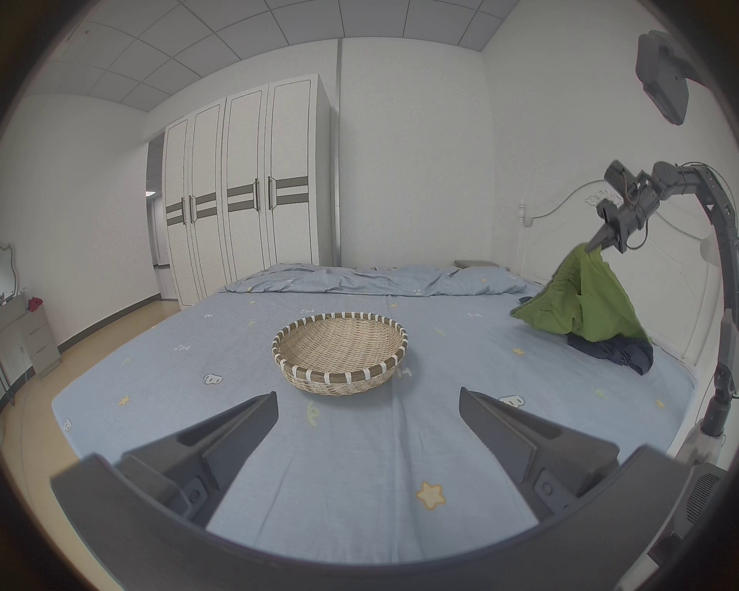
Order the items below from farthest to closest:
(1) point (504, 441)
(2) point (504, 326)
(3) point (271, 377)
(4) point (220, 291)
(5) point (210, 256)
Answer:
(5) point (210, 256) → (4) point (220, 291) → (2) point (504, 326) → (3) point (271, 377) → (1) point (504, 441)

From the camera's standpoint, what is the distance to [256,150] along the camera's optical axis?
1.13m

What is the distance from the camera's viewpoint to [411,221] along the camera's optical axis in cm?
178.6

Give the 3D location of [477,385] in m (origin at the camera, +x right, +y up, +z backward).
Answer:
(0.215, -0.179, -0.350)

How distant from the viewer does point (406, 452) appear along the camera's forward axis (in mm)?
233

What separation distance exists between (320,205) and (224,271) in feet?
3.16

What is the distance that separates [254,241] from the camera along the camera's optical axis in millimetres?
1354

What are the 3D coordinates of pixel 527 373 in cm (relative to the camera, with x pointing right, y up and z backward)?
(35.9, -17.5, -36.3)

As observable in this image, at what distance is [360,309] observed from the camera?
0.73 m

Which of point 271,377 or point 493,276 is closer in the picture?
point 271,377

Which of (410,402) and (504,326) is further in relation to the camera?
(504,326)

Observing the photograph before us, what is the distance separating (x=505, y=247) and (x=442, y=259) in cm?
60.9

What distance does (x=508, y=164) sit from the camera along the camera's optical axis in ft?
4.36

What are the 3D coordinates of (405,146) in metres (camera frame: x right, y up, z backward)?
(0.336, 1.377, -1.568)

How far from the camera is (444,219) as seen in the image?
1.77m

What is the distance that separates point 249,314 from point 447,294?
83.6 cm

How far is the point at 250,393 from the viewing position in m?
0.33

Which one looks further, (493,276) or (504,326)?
(493,276)

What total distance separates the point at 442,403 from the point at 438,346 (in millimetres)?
190

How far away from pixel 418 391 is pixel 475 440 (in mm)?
134

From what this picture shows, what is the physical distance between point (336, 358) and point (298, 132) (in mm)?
1500

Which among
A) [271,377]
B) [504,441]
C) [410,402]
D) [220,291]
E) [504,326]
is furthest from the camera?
[220,291]

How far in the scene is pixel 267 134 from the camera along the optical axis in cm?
109.5
